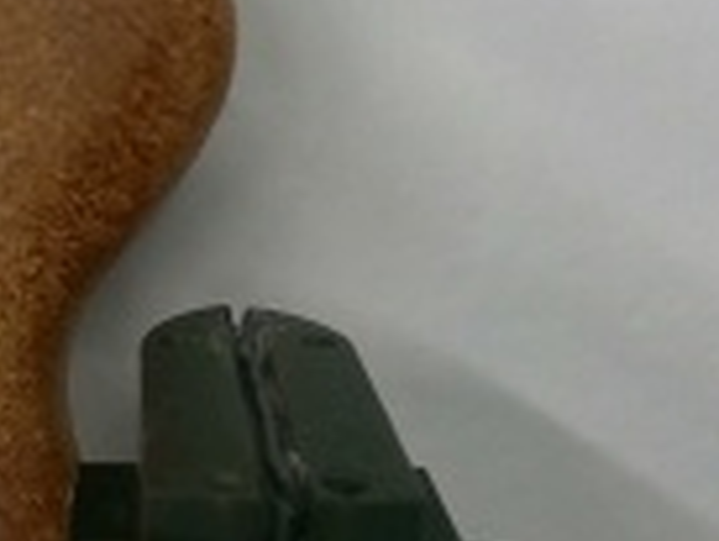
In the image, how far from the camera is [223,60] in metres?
0.098

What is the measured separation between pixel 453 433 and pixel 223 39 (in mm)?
52

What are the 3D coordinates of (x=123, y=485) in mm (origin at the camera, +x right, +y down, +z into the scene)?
(-19, 17, 87)

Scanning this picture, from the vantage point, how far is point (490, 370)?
5.07 inches

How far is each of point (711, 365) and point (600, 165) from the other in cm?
2.5

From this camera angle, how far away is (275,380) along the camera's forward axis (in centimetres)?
9.1

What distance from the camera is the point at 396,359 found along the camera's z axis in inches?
5.06

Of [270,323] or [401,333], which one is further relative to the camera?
[401,333]

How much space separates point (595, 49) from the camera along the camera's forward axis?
138 millimetres

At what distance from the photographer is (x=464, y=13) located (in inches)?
5.48

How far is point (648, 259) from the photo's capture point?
0.132 metres

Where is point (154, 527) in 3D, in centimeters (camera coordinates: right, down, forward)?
(-1.4, 1.7, 7.5)

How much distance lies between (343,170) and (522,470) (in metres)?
0.039

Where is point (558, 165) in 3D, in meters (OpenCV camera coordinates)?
(0.021, -0.012, 0.135)

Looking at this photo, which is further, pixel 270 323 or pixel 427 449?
pixel 427 449

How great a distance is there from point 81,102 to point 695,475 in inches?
2.96

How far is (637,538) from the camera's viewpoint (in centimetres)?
12.5

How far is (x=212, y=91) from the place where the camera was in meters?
0.098

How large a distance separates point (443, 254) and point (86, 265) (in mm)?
49
